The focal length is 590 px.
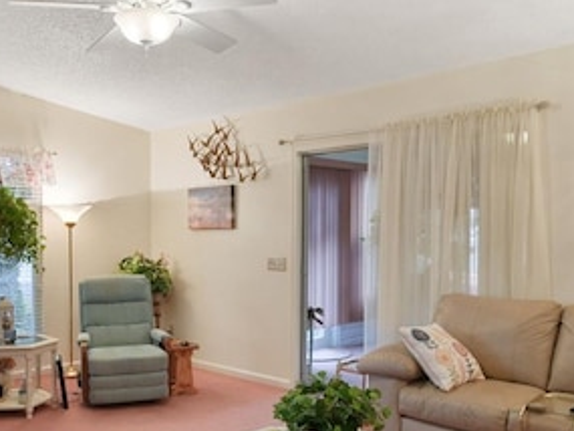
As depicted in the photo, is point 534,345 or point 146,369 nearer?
point 534,345

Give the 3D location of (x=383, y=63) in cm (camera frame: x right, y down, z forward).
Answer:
(64, -104, 427)

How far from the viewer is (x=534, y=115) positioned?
394 centimetres

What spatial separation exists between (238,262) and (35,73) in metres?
2.40

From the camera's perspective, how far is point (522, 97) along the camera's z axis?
4.03 metres

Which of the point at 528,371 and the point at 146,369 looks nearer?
the point at 528,371

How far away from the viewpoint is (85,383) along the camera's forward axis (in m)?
4.36

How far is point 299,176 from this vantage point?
509cm

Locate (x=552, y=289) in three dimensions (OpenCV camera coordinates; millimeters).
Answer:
(1611, 469, 3873)

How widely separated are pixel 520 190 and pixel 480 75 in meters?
0.84

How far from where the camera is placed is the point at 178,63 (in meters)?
4.44

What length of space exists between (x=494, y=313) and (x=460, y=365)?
1.48 feet

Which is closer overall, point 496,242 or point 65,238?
point 496,242

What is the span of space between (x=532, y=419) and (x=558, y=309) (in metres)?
0.88

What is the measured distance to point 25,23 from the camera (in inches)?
150

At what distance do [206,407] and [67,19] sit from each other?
9.77 feet

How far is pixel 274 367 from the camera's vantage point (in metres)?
5.16

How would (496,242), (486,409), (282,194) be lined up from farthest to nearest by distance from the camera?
(282,194) > (496,242) > (486,409)

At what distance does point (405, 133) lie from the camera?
14.5 ft

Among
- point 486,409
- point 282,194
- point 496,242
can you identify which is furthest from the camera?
point 282,194

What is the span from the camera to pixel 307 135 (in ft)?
16.5

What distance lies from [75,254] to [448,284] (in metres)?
3.43

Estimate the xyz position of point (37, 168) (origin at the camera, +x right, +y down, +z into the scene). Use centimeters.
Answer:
(-234, -44, 524)
